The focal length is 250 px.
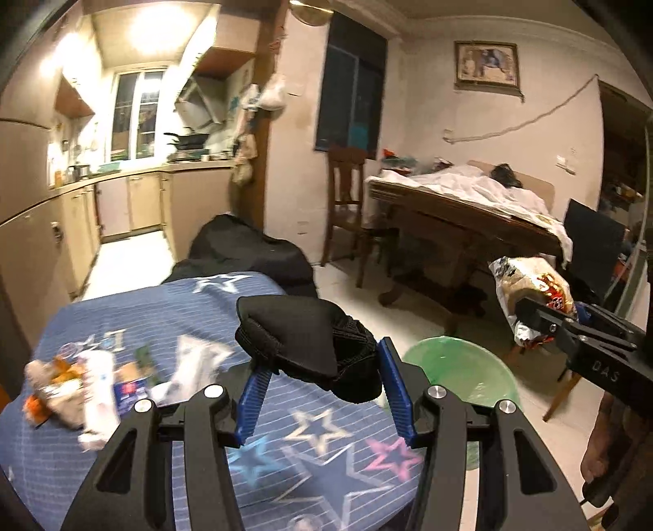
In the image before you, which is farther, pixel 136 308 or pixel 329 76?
pixel 329 76

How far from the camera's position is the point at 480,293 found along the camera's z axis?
1383 mm

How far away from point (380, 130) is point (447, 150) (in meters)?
0.66

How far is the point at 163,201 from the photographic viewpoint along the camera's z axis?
199.5cm

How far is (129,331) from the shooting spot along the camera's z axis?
1.140 feet

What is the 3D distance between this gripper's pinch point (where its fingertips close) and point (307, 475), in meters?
0.19

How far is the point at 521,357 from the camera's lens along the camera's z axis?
1070 millimetres

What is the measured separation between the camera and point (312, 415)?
279 mm

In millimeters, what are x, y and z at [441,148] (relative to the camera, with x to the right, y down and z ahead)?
(964, -1081, 1728)

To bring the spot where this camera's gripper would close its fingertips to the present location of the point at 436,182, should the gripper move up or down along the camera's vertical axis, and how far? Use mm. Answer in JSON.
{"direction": "up", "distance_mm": 557}

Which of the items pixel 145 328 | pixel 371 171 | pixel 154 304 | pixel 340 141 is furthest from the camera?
pixel 371 171

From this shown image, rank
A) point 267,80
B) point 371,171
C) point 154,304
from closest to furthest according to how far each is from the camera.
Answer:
point 154,304, point 267,80, point 371,171

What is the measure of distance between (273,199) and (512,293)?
5.052 ft

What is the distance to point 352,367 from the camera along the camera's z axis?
10.2cm

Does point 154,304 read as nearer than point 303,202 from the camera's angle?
Yes

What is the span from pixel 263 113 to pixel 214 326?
1382mm

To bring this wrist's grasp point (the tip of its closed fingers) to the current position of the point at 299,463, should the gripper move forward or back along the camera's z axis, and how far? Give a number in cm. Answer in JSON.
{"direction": "forward", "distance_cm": 8.9}

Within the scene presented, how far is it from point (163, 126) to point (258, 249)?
2.75m

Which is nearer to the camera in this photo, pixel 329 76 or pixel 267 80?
pixel 267 80

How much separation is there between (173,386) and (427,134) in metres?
2.33

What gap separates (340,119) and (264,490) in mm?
2048

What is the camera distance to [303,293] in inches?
54.92

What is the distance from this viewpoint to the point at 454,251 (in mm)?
935

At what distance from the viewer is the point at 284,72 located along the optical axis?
3.743 ft

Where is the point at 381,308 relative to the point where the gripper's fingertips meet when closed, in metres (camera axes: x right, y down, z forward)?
(0.333, 0.141, 1.339)

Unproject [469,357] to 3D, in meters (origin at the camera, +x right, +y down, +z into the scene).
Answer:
(0.305, 0.168, 0.453)

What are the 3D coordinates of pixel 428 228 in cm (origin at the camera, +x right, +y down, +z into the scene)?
(44.5, -21.7, 100.9)
